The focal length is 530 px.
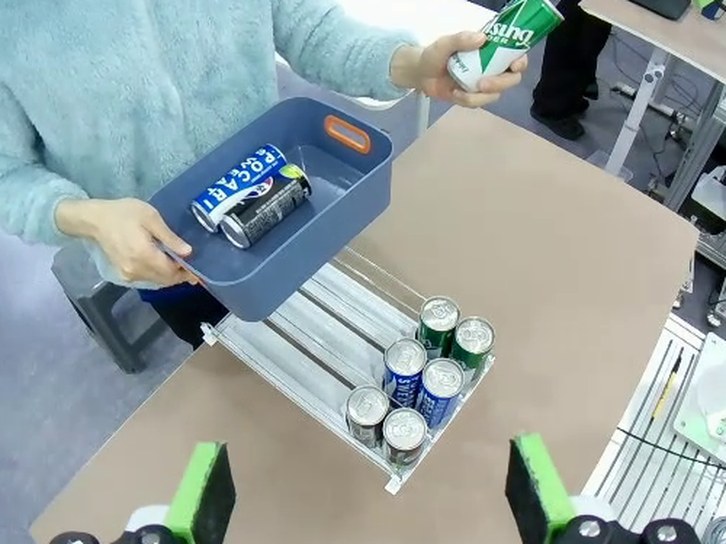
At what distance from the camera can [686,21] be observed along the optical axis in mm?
1453

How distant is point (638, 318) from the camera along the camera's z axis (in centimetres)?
81.0

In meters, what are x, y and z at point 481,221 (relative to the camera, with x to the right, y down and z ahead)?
(0.213, -0.092, 0.927)

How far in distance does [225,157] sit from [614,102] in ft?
8.51

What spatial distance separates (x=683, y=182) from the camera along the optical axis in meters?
1.72

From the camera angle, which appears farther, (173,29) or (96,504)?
(96,504)

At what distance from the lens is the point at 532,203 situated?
95.1cm

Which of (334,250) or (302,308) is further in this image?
(302,308)

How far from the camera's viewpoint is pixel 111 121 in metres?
0.59

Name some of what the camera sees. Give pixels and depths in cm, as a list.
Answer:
- orange grip (347,134): 68.7 cm

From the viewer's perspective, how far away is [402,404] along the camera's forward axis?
688 mm

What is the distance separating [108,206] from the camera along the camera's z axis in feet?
1.82

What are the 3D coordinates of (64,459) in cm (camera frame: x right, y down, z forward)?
(-103.7, 64.1, 153.0)

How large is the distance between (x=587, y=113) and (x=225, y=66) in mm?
2355

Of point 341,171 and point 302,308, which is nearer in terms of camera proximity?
point 341,171

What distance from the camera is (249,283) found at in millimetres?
549

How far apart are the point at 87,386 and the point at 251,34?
1510 millimetres

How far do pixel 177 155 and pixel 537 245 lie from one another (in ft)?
2.02
